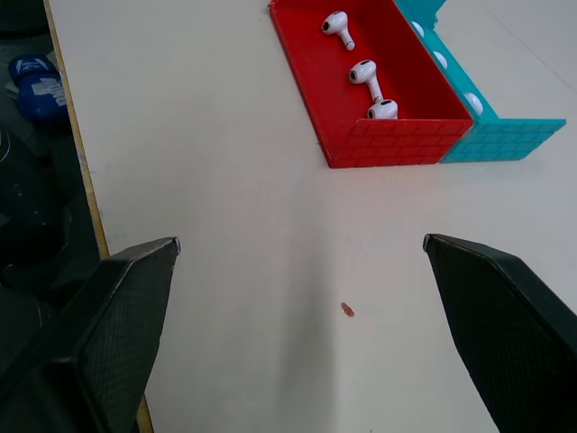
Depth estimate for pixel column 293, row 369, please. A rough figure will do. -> 7in.
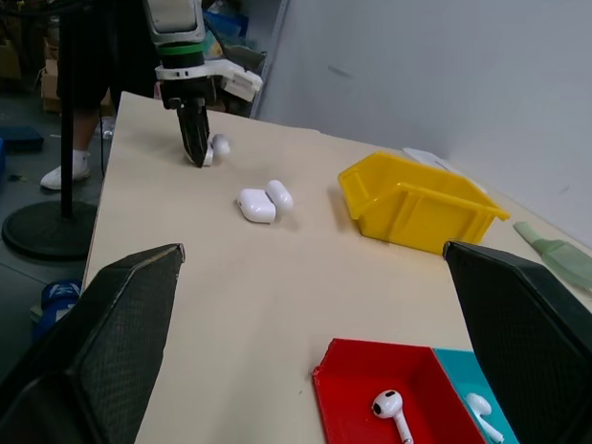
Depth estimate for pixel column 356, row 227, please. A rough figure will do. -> 18in.
